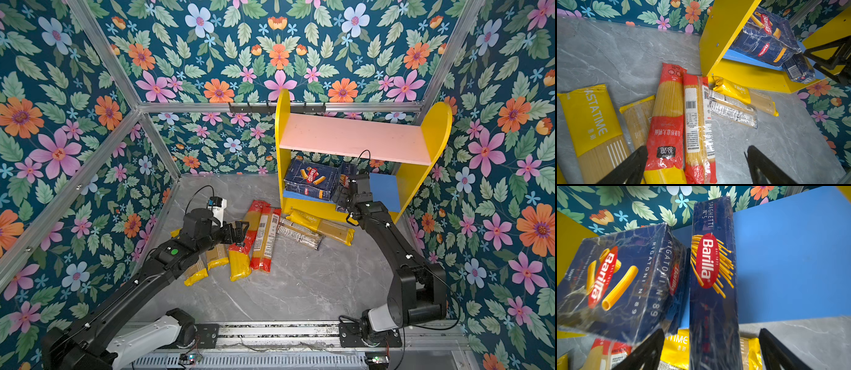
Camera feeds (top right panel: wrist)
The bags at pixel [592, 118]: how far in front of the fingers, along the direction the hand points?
Approximately 121 millimeters
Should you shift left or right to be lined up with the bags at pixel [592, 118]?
Left
